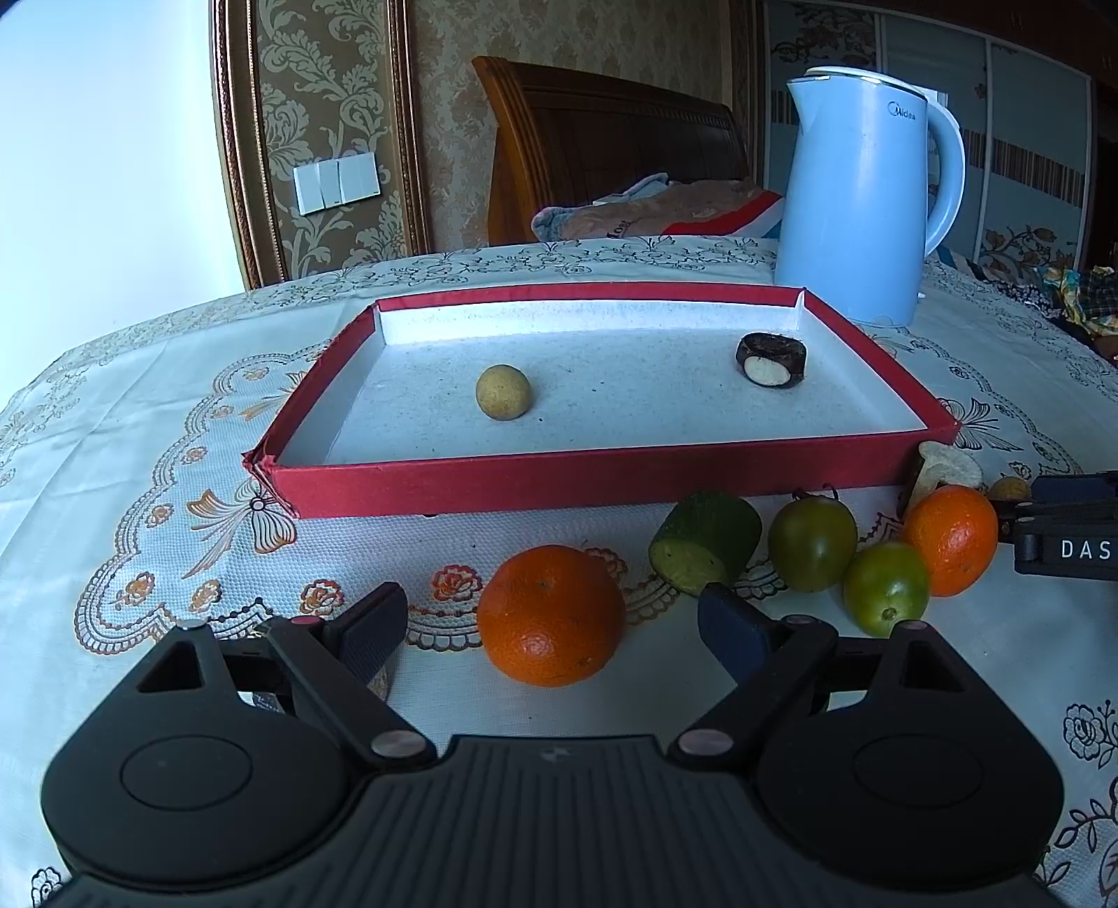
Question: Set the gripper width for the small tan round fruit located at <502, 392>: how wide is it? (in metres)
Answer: around 0.029 m

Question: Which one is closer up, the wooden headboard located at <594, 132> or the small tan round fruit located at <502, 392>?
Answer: the small tan round fruit

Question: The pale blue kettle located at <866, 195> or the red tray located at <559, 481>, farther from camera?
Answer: the pale blue kettle

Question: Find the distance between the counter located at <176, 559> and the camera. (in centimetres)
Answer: around 19.1 cm

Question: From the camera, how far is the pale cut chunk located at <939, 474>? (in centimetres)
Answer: around 17.7 cm

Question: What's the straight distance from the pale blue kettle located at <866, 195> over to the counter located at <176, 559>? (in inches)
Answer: around 21.1 in

